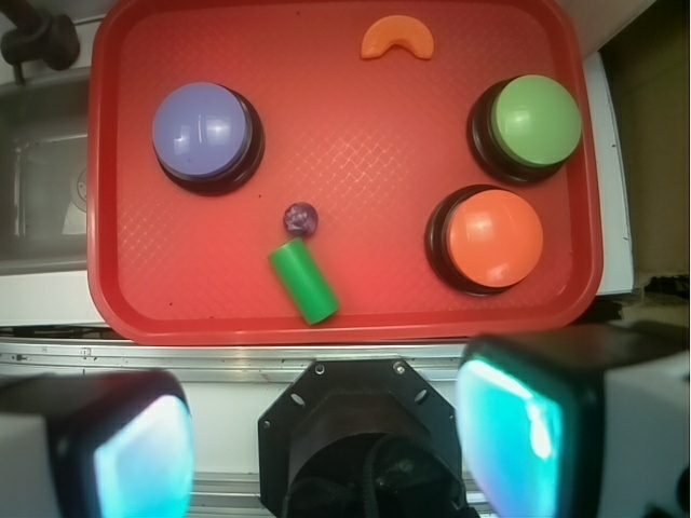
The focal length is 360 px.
* **grey metal strip pixel:** (323, 355)
* **pixel of the orange button:** (493, 237)
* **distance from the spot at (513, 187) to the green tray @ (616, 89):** Not in this picture.
* **green roll pixel:** (301, 282)
* **dist the little purple ball @ (299, 218) to the spot at (403, 448):** 165 mm.
